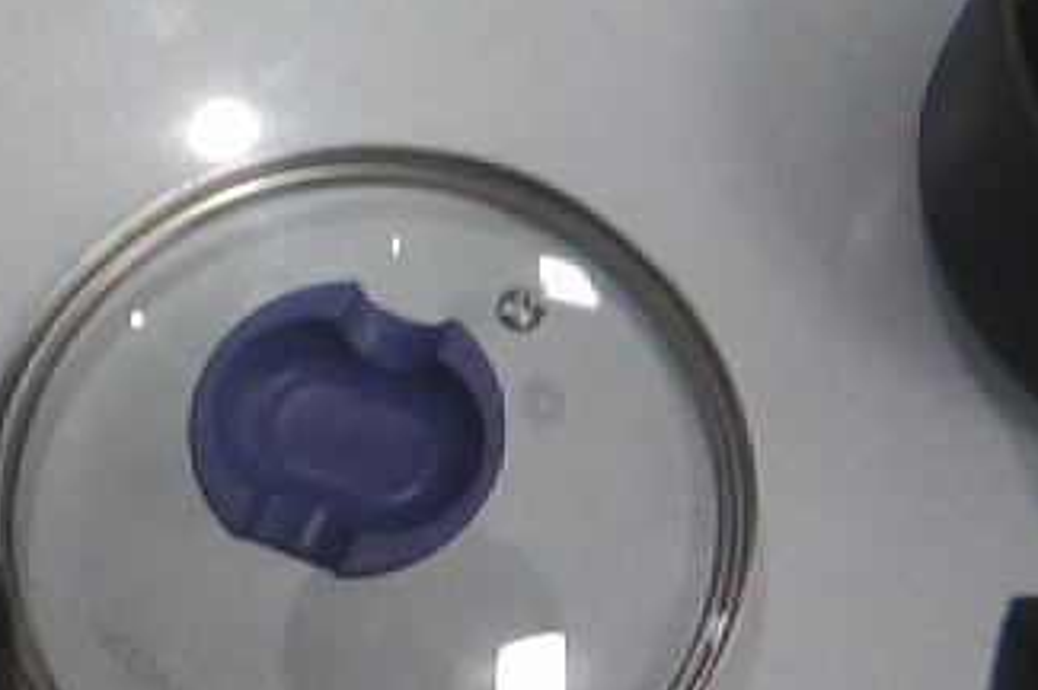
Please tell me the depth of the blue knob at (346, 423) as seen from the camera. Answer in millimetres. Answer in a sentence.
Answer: The distance from the camera to the blue knob at (346, 423) is 307 mm.
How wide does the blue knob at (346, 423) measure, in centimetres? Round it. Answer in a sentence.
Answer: A gripper closing on the blue knob at (346, 423) needs an opening of about 6 cm.
